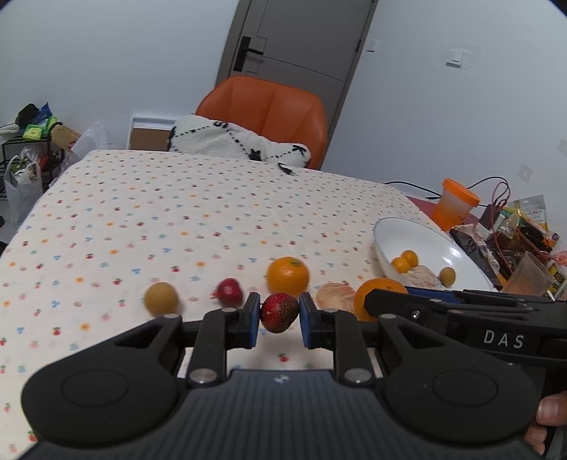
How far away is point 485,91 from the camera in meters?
0.717

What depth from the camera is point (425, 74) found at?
100.3 cm

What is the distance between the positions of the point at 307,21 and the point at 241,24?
0.425 meters

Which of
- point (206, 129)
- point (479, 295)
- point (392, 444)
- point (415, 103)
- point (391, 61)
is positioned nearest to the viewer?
point (392, 444)

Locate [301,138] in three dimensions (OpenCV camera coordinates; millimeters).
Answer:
(68, -345, 886)

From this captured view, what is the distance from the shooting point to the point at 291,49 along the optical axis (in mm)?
1368

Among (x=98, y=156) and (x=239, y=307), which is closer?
(x=239, y=307)

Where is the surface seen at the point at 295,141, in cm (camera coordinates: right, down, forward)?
(4.7, -33.8, 89.6)

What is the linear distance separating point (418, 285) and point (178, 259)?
0.254 metres

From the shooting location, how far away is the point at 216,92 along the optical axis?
83.6 centimetres

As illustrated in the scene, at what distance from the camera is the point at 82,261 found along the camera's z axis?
19.5cm

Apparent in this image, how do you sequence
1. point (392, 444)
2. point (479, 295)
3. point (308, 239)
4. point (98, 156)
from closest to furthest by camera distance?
point (392, 444) → point (479, 295) → point (308, 239) → point (98, 156)

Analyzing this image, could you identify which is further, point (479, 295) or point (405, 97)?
point (405, 97)

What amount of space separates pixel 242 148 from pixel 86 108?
1267 millimetres

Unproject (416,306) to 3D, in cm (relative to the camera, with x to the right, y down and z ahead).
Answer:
(7.3, 3.8, 12.6)

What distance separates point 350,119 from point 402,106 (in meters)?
0.475

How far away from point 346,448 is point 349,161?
1.737 metres

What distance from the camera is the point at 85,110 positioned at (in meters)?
1.173

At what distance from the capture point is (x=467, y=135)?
0.849 meters

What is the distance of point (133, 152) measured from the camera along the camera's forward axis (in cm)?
41.5

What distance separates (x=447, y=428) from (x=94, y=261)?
0.880ft

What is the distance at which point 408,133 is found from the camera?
1163 mm

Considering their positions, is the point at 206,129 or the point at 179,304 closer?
the point at 179,304
